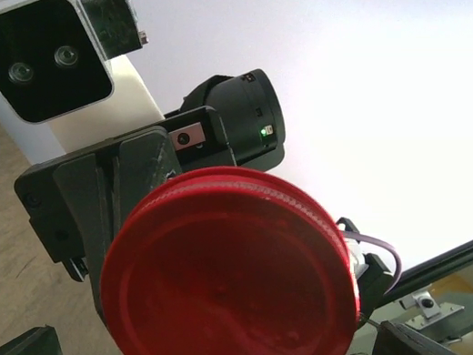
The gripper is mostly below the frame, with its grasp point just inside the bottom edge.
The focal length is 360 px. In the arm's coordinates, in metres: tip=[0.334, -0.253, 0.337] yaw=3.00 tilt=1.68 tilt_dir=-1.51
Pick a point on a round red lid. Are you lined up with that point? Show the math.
Round red lid: at (231, 301)
Spot straight below the gripper: left of the image
Offset right in the image ≈ -0.011 m (measured parallel to the ground, though from here the point appears right of the landing spot)
Offset up in the image ≈ -0.006 m
Image right, in the arm's axes = (cos(yaw), sin(yaw)) = (cos(3.00), sin(3.00)) = (-0.990, 0.141)
Image up, in the arm's axes = (-sin(yaw), cos(yaw)) = (-0.141, -0.990)
Move = offset right × image right + offset up × image up = -0.011 × (-0.990, 0.141) + (-0.006) × (-0.141, -0.990) = (0.012, 0.004) m
New position = tip + move = (0.334, -0.253) + (0.012, 0.004) = (0.346, -0.249) m
Distance to move = √(0.012² + 0.004²) = 0.013 m
Lined up (within 0.02 m)? 0.013 < 0.02, so yes
